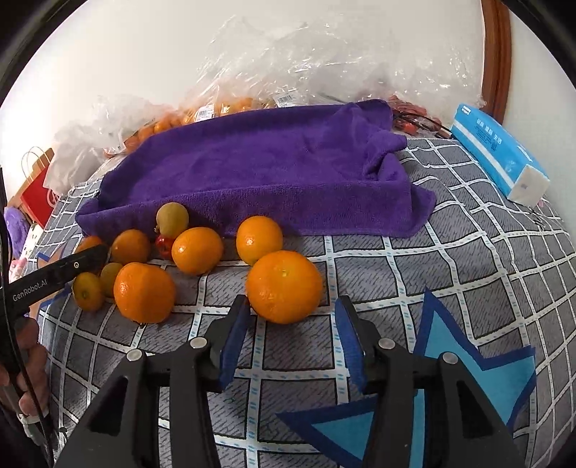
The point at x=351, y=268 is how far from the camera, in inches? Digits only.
5.3
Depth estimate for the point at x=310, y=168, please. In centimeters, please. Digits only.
21.1
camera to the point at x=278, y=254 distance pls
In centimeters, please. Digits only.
11.8
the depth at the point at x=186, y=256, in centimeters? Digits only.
13.1
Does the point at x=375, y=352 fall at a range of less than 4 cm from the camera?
No
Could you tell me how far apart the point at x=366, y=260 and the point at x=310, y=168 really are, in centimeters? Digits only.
11.3
